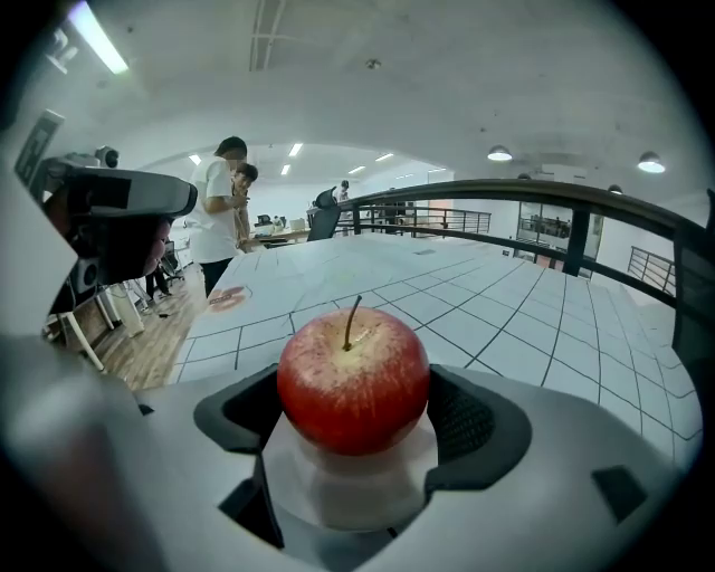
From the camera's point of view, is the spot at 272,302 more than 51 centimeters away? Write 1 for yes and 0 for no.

0

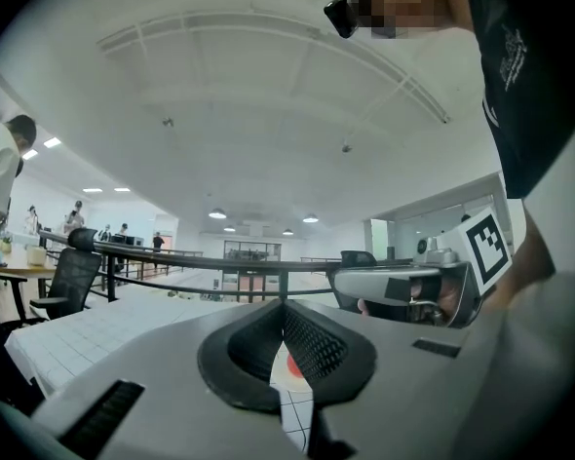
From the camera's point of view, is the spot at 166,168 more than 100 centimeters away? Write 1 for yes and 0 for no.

1

